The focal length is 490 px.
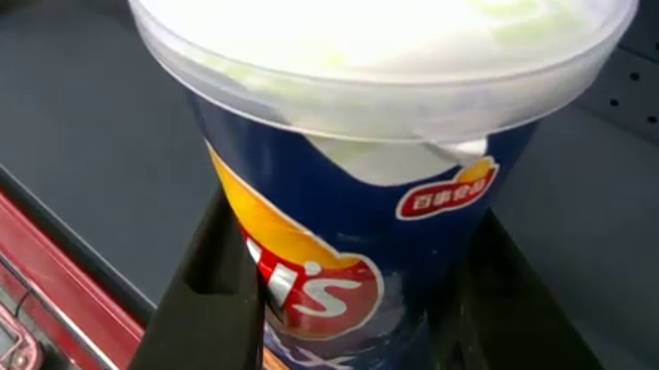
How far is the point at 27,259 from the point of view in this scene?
0.276m

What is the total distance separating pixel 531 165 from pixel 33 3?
40.2cm

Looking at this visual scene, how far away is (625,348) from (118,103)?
0.329m

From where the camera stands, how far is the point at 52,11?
0.377 metres

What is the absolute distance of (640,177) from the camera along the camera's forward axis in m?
0.326

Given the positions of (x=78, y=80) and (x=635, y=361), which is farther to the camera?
(x=78, y=80)

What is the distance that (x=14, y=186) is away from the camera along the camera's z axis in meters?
0.281

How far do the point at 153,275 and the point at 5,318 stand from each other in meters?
1.056

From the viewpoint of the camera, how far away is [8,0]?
38.0 centimetres

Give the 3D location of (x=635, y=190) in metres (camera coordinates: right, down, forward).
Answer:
(0.192, 0.003, 0.319)

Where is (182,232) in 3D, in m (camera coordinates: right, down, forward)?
(-0.082, 0.027, 0.267)

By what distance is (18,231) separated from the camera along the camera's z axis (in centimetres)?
27.3

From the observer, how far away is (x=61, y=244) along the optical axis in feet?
0.864

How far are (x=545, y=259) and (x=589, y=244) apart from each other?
32 millimetres

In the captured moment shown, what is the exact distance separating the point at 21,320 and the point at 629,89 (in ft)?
3.884

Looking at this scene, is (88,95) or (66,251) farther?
(88,95)

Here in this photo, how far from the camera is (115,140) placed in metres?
0.303

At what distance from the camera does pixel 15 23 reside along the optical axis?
1.192 ft

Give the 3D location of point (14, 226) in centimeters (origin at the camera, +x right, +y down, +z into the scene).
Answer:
(-18.4, 2.5, 27.4)
